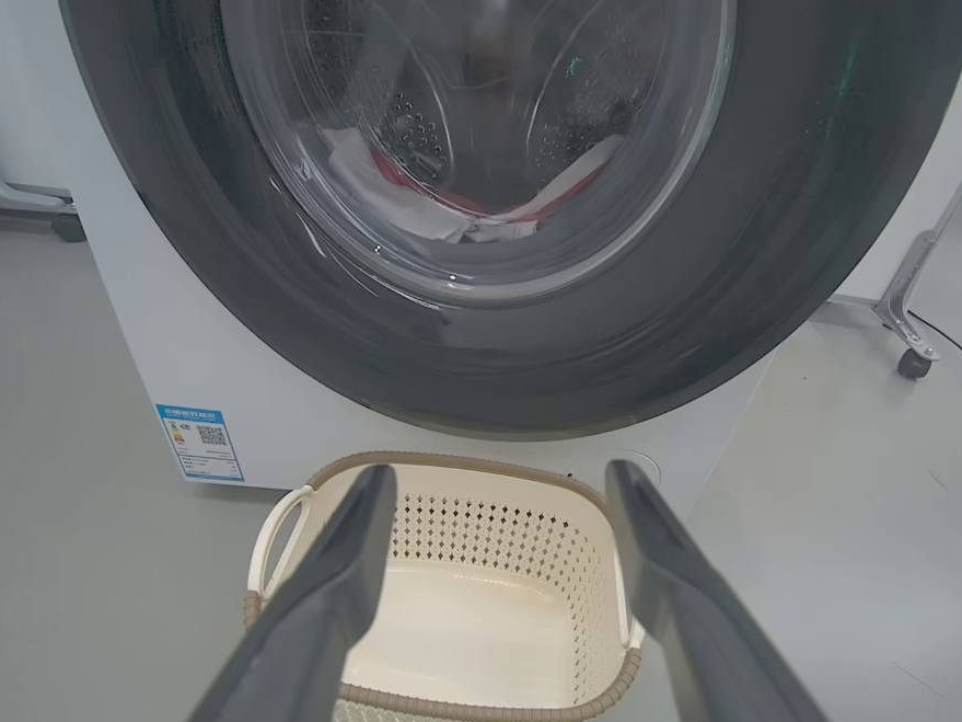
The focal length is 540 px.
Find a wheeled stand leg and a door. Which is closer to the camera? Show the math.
Wheeled stand leg: pixel (915, 355), depth ≈ 91.6 cm
Door: pixel (230, 296), depth ≈ 36.3 cm
Depths: 36.3 < 91.6
Closer to the camera: door
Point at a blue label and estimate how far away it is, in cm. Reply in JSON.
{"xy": [198, 442], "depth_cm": 50.8}
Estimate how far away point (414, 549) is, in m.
0.497
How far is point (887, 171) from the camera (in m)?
0.228
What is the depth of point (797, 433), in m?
0.771
